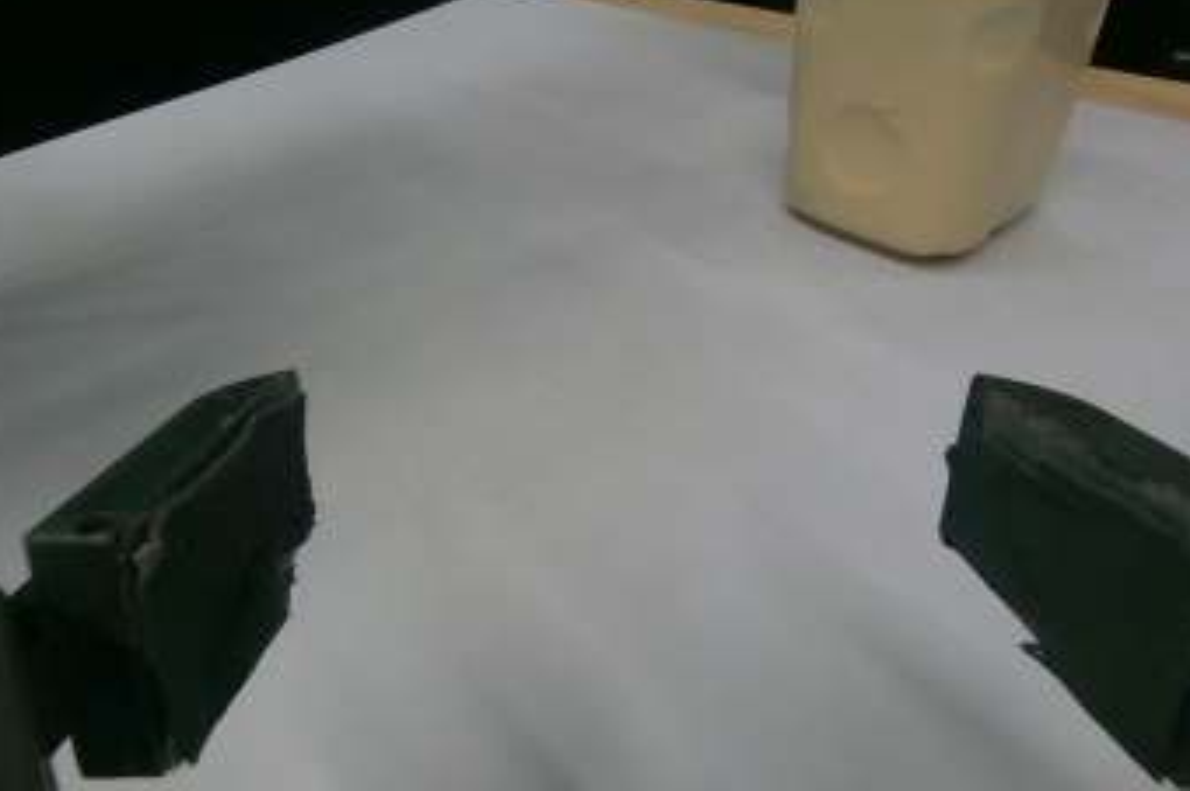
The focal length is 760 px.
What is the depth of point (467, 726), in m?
0.18
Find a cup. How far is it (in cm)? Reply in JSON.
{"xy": [936, 92], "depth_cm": 24.0}
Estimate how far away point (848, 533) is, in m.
0.20
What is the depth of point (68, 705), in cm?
6.7
